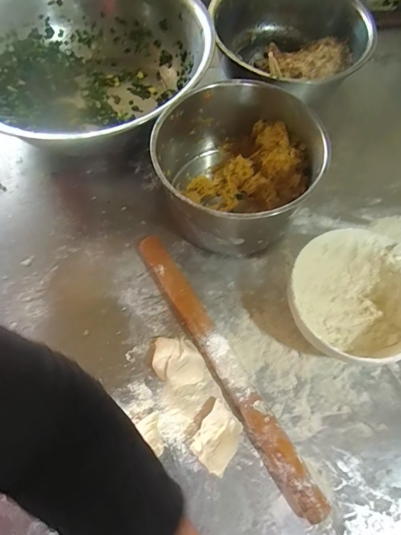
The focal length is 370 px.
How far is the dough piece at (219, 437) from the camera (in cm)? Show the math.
Opposite edges: (232, 413), (202, 464)
Real span ≈ 6.5 cm
Span in the image = sqrt((232 - 202)^2 + (464 - 413)^2) = 59 px
Depth = focal length * real span / span in the image = 370 * 6.5 / 59 = 40.8 cm
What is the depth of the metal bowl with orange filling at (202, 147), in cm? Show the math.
Opposite edges: (150, 159), (330, 159)
Real span ≈ 24.6 cm
Span in the image = 330 - 150 = 180 px
Depth = focal length * real span / span in the image = 370 * 24.6 / 180 = 50.6 cm
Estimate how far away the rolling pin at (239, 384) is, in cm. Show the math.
Opposite edges: (149, 237), (320, 522)
Real span ≈ 39.6 cm
Span in the image = sqrt((320 - 149)^2 + (522 - 237)^2) = 332 px
Depth = focal length * real span / span in the image = 370 * 39.6 / 332 = 44.1 cm
